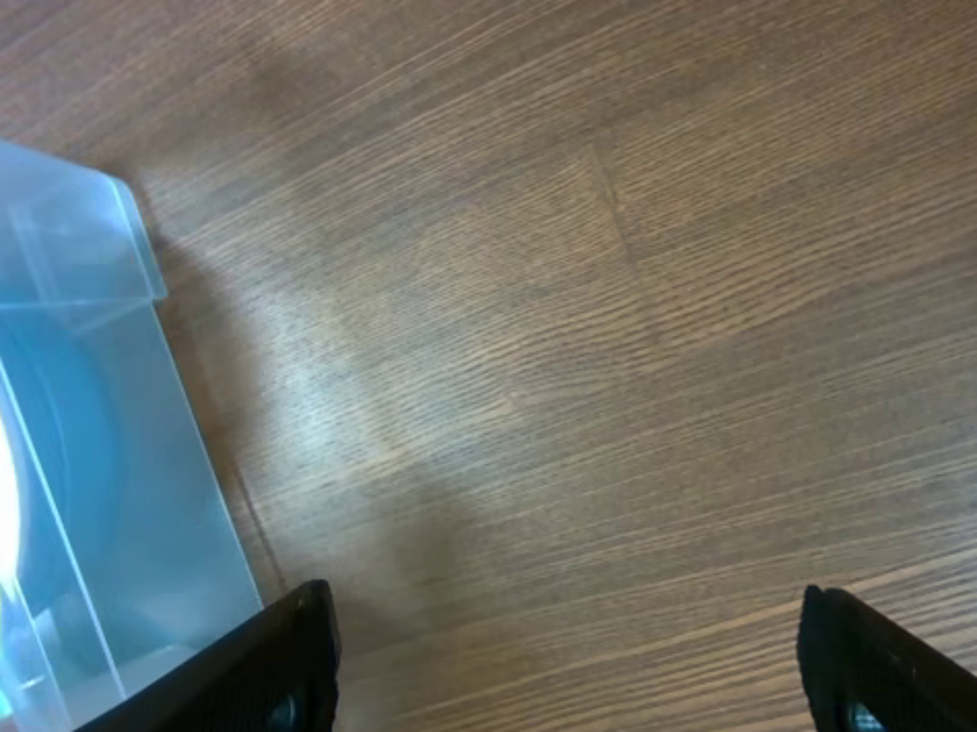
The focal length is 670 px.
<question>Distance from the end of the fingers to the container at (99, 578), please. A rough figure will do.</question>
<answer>242 millimetres.</answer>
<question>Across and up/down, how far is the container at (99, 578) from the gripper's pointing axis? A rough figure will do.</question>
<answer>183 millimetres left, 104 millimetres down.</answer>
